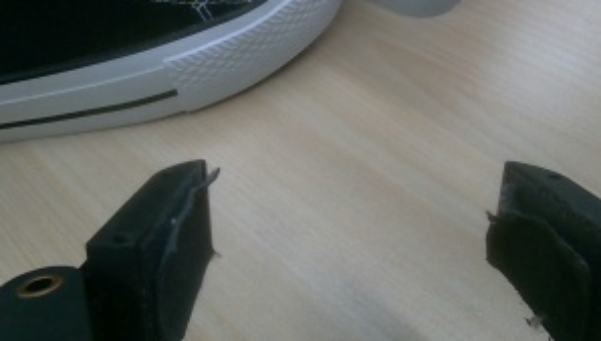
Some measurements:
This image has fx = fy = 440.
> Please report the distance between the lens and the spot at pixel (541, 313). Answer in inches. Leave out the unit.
3.2
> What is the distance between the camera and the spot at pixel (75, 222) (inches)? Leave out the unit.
6.3
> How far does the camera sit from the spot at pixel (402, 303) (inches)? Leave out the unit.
5.5
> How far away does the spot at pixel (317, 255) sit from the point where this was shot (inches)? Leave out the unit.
5.9
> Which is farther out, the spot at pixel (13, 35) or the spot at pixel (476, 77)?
spot at pixel (476, 77)
